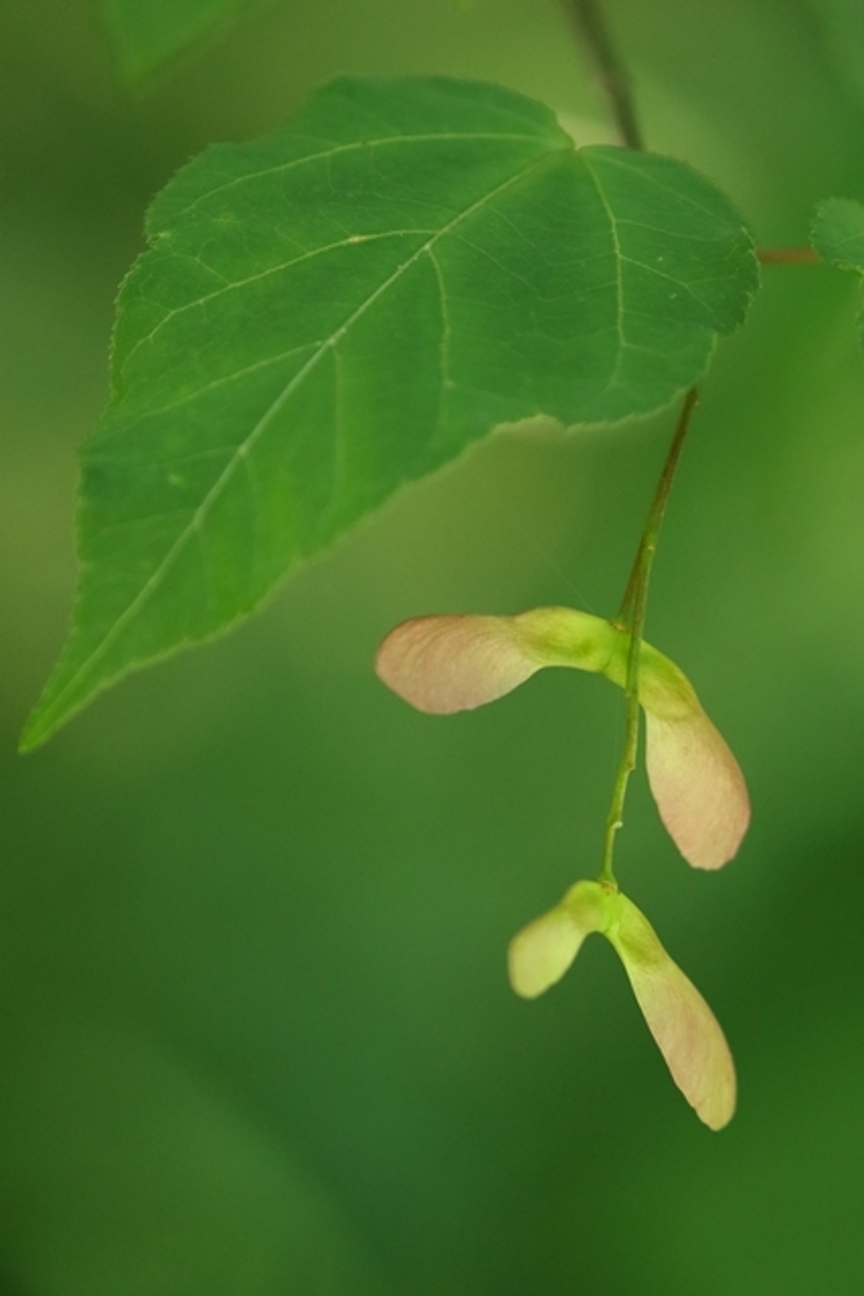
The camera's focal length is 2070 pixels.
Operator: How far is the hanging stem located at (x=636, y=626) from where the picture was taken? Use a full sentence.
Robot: The distance between the lens and the hanging stem located at (x=636, y=626) is 0.170 meters.
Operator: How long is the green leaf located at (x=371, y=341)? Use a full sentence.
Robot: Based on the photo, the length of the green leaf located at (x=371, y=341) is estimated at 0.068 meters.
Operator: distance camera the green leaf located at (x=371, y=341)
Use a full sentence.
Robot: The z-distance from the camera to the green leaf located at (x=371, y=341) is 0.161 meters.
